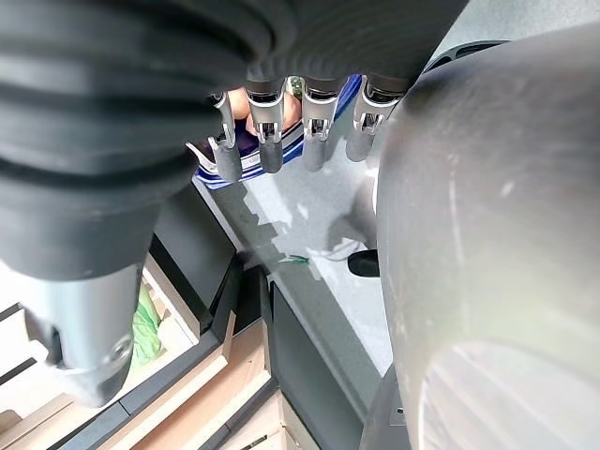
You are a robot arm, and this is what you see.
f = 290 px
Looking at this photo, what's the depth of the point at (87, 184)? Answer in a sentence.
The camera sees the point at (87, 184) at a depth of 6.3 cm.
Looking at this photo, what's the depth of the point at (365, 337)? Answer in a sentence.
The camera sees the point at (365, 337) at a depth of 90.9 cm.
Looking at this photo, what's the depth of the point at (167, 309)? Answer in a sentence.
The camera sees the point at (167, 309) at a depth of 36.8 cm.
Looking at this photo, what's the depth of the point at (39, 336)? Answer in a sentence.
The camera sees the point at (39, 336) at a depth of 8.1 cm.
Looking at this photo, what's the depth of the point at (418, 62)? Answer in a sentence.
The camera sees the point at (418, 62) at a depth of 8.9 cm.
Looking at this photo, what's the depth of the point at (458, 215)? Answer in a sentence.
The camera sees the point at (458, 215) at a depth of 7.8 cm.
